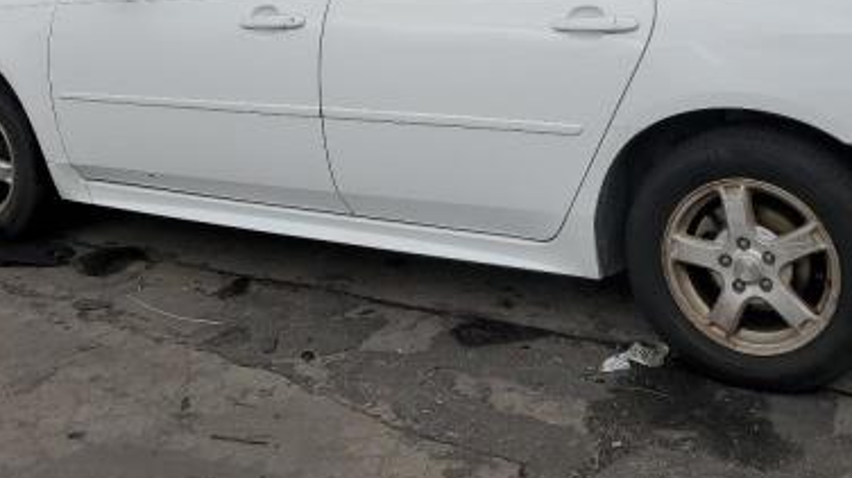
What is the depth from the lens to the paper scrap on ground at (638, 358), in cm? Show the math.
Edge pixels: (602, 361), (668, 352)
True size across the view ≈ 20.1 cm
Apparent size = √((668 - 602)² + (361 - 352)²) = 67 px
Focal length ≈ 1210 px
Distance from the camera = focal length · true size / apparent size = 1210 · 20.1 / 67 = 363.0 cm
